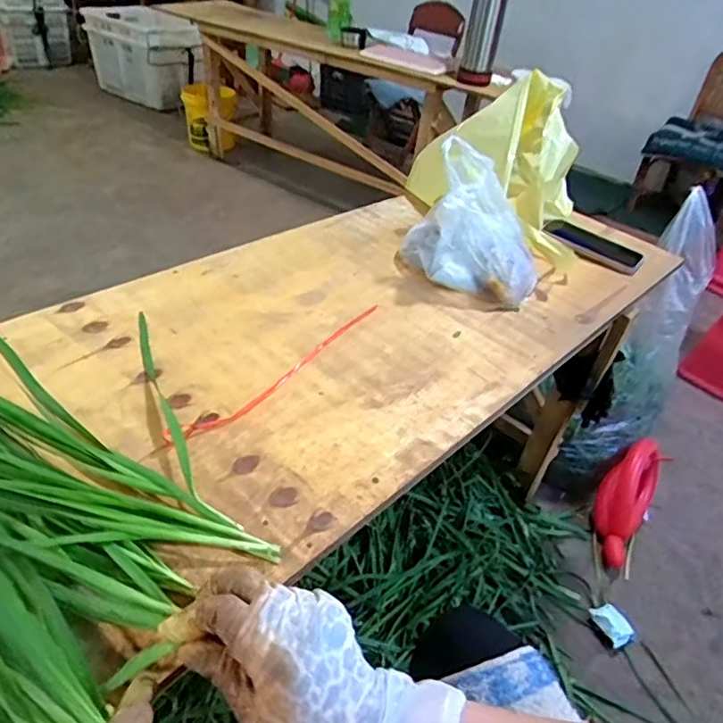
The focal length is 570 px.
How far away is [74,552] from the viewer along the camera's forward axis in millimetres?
419

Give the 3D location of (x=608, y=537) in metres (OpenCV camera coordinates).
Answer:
(0.526, 0.375, 1.215)

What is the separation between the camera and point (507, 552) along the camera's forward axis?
114.4 centimetres

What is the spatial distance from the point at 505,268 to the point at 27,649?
652 mm

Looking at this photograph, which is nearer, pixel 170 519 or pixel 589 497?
pixel 170 519

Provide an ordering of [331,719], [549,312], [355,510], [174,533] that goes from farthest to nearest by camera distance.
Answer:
[549,312], [355,510], [174,533], [331,719]

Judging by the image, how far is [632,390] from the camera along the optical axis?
3.977 ft

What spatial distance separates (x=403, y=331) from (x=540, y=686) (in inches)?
15.76

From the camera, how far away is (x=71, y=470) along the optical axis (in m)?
0.486

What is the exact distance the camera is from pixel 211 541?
0.442 metres

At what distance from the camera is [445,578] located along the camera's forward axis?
102.6cm

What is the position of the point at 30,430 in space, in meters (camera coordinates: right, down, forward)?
(-0.300, 0.063, 0.518)

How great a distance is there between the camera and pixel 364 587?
3.163ft

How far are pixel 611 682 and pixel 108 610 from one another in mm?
944

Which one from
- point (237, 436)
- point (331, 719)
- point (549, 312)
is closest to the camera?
point (331, 719)

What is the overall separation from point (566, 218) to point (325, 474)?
2.334 ft

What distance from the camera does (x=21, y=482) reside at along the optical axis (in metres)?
0.467

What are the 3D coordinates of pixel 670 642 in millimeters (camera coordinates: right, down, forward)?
(577, 524, 1064)

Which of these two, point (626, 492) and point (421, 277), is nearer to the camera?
point (421, 277)

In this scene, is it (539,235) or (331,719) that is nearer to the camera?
(331,719)

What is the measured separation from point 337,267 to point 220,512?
0.448 m

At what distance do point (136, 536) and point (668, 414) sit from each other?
1.443 m

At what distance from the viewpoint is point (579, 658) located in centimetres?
101.7
